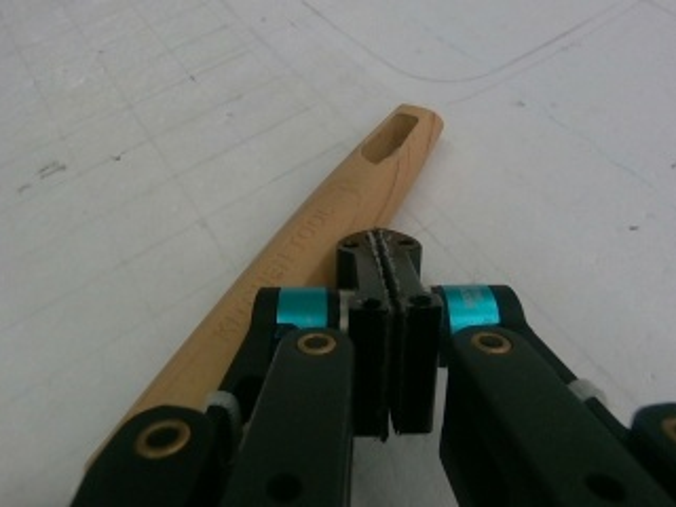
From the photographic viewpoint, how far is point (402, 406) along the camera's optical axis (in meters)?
0.075

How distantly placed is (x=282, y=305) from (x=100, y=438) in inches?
2.20

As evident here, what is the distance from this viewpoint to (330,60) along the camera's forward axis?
0.531ft

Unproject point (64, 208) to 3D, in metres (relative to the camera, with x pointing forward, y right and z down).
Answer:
(0.132, -0.080, -0.013)

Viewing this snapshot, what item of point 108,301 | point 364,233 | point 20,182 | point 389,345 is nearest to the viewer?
point 389,345

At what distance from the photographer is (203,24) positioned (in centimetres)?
17.6

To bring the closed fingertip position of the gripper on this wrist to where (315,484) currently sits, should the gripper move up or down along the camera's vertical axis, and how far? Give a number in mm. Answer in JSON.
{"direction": "down", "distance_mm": 16}

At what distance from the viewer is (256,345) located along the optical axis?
0.241 feet

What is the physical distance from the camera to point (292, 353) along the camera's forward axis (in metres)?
0.065

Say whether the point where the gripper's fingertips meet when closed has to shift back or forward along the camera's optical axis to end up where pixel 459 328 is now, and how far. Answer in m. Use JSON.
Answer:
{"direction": "back", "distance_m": 0.037}

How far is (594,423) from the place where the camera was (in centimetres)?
5.2

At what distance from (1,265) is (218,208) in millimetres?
61

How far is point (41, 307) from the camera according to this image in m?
0.115

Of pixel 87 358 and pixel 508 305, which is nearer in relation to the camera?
pixel 508 305

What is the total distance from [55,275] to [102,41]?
0.340ft

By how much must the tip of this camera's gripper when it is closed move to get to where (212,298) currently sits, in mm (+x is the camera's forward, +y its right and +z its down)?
(3, -38, 5)

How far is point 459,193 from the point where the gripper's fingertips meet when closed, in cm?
4.0

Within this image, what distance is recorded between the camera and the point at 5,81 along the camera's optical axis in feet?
0.535

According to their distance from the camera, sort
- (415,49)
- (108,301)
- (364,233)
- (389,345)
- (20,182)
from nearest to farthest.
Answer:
(389,345) < (364,233) < (108,301) < (20,182) < (415,49)

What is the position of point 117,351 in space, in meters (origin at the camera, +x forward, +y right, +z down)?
(0.109, -0.053, 0.024)

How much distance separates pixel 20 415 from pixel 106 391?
0.020 metres

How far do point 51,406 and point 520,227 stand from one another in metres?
0.123

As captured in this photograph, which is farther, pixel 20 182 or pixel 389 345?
pixel 20 182

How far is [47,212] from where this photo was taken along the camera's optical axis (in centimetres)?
13.1

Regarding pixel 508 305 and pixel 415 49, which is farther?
pixel 415 49

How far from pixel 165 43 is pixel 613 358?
177 mm

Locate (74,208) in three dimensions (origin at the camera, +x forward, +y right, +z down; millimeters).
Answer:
(132, -77, -13)
